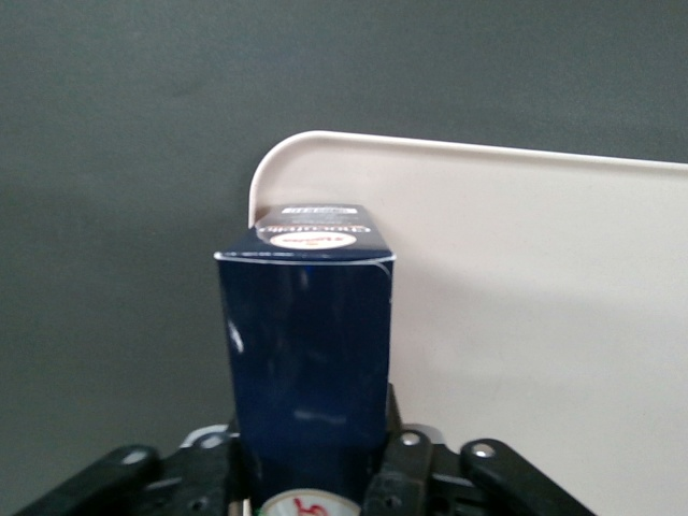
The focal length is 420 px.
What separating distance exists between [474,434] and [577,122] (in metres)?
0.192

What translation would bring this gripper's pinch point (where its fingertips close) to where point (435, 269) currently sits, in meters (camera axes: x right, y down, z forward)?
(0.062, -0.049, 0.070)

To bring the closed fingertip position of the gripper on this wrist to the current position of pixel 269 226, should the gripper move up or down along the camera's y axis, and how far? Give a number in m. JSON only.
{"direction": "up", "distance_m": 0.065}

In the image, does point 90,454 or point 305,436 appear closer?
point 305,436

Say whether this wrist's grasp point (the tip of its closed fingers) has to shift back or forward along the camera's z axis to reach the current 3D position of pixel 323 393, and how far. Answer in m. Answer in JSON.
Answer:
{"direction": "back", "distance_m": 0.066}

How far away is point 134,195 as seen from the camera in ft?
0.698

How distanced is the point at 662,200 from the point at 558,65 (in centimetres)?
9.8

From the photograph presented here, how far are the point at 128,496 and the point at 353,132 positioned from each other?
17.8cm

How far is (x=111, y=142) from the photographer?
0.206 m

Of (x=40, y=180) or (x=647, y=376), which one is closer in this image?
(x=40, y=180)

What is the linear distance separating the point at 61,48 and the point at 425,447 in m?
0.232

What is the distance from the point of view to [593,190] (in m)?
0.231

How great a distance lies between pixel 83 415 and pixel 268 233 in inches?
7.79

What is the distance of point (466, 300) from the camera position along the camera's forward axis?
239mm

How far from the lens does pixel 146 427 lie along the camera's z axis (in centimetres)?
24.2

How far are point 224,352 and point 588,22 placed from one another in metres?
0.262

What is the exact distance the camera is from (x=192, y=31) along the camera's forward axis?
0.651ft

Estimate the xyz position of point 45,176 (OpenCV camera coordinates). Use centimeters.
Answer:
(-15.1, -4.3, 20.7)

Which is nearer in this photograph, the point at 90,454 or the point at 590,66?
the point at 590,66

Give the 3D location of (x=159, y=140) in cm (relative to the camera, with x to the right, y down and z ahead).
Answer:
(-9.4, -6.2, 20.8)

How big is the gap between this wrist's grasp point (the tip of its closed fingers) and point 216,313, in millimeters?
93

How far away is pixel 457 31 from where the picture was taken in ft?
0.685

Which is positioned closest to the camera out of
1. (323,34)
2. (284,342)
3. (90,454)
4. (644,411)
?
(284,342)

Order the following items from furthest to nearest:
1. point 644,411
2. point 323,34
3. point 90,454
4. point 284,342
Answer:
point 644,411
point 90,454
point 323,34
point 284,342

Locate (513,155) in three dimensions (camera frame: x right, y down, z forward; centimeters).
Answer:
(8.9, -5.8, 22.3)

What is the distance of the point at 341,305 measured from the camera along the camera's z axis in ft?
0.300

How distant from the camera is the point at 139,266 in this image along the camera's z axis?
0.724 feet
